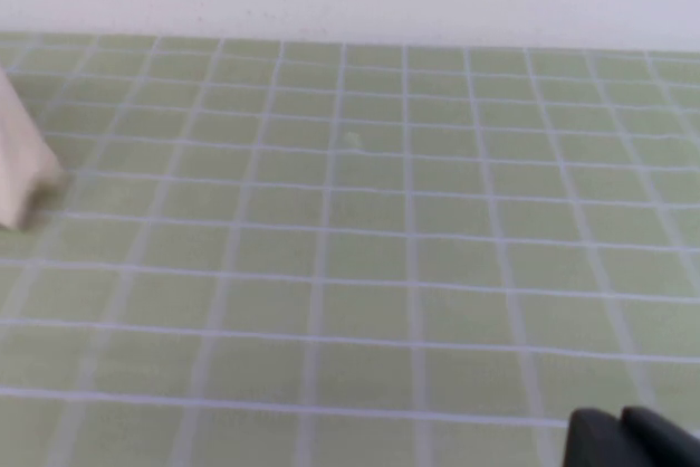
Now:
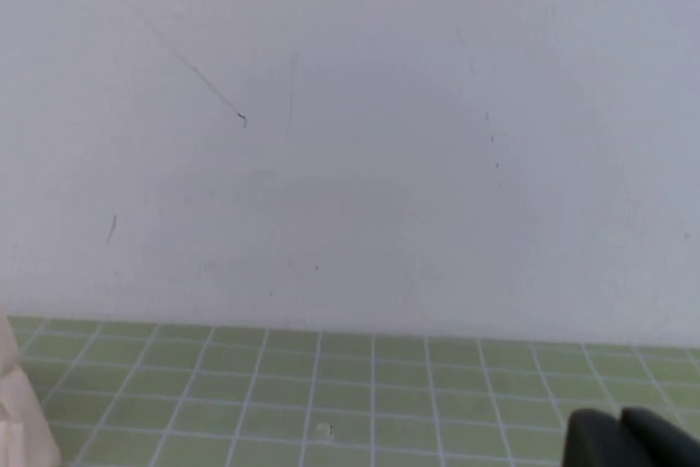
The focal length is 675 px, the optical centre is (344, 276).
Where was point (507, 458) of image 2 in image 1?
[556, 163]
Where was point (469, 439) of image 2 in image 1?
[514, 146]
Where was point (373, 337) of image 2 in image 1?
[405, 49]
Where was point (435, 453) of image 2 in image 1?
[477, 159]
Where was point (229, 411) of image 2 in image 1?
[247, 123]
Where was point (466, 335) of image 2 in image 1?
[511, 44]
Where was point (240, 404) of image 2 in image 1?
[259, 116]
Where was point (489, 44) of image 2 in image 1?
out of view
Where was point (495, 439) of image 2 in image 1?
[543, 146]
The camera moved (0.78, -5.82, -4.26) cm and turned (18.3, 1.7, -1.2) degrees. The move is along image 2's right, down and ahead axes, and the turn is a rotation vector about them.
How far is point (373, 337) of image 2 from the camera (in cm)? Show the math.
Same point in image 1: (405, 49)
Lens distortion: small
Corrected for the turn = (405, 49) rotated by (-18.3, -1.7, 1.2) degrees = (384, 274)
Shift in y = 274 - 337 = -63 px
Pixels from centre = 274 - 276 = -2 px
Depth = (focal length × move down - pixels from centre × move ahead) / shift = (675 × (-5.82) - (-2) × (-4.26)) / (-63) = (-3928.5 - 8.52) / (-63) = -3937.02 / (-63) = 62.5 cm
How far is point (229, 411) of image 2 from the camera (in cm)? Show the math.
Same point in image 1: (247, 123)
Lens distortion: small
Corrected for the turn = (247, 123) rotated by (-18.3, -1.7, 1.2) degrees = (229, 339)
Shift in y = 339 - 411 = -72 px
Pixels from centre = 339 - 276 = 63 px
Depth = (focal length × move down - pixels from centre × move ahead) / shift = (675 × (-5.82) - 63 × (-4.26)) / (-72) = (-3928.5 - (-268.38)) / (-72) = -3660.12 / (-72) = 50.8 cm
